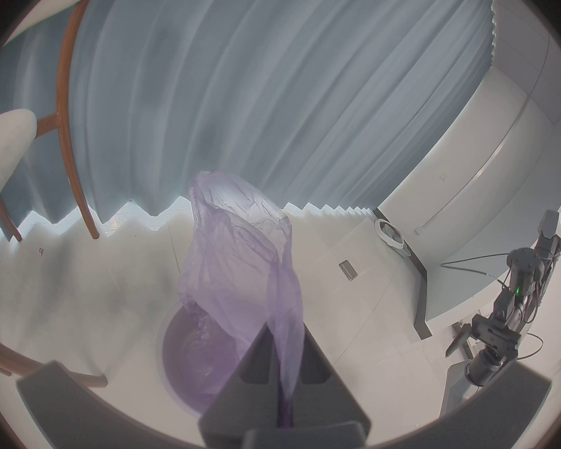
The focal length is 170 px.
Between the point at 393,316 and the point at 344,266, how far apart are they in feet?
1.56

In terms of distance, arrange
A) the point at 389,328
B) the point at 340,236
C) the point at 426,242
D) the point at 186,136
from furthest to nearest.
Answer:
the point at 426,242 > the point at 340,236 > the point at 389,328 > the point at 186,136

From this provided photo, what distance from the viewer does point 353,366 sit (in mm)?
507

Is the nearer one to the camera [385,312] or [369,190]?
[385,312]

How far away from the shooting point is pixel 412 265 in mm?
1619

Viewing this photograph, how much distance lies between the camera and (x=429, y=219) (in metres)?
1.53

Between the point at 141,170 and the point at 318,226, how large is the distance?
39.35 inches

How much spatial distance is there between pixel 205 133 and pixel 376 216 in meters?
2.15

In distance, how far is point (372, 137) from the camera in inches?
30.56

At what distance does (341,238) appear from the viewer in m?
1.15

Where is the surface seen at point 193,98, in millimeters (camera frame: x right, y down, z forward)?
(-219, -321, 329)

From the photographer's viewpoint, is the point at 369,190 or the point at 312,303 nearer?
the point at 312,303

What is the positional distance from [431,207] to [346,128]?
1666mm

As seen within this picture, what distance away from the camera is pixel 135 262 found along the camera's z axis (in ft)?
1.31

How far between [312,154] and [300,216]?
447 millimetres

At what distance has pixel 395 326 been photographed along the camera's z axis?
77.9 centimetres

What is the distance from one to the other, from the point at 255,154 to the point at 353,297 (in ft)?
2.73

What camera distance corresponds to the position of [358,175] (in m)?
1.04

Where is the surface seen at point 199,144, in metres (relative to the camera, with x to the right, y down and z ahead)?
(-0.248, -0.247, 0.451)

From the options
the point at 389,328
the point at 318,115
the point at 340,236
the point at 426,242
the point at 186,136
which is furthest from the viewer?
the point at 426,242

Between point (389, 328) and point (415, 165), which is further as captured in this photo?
point (415, 165)

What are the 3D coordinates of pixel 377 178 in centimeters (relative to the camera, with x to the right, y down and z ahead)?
(78.3, -38.0, 121.0)

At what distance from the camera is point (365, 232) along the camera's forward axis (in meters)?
1.47
